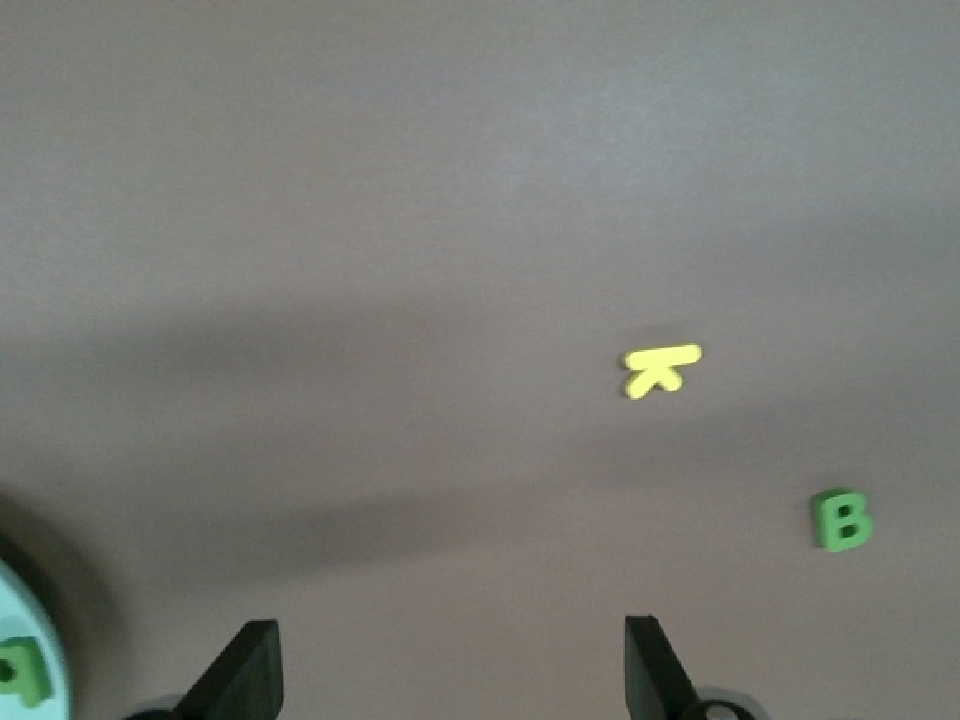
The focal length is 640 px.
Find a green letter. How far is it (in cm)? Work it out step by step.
Pixel: (843, 524)
Edges: (814, 525), (864, 513)
Apparent size = √((864 − 814)² + (525 − 513)²) = 51 px
Physical size ≈ 2.5 cm
Distance = focal length × physical size ÷ apparent size = 640 × 2.5 ÷ 51 = 31.4 cm
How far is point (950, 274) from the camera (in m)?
0.301
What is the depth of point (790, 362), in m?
0.304
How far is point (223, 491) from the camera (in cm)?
29.2
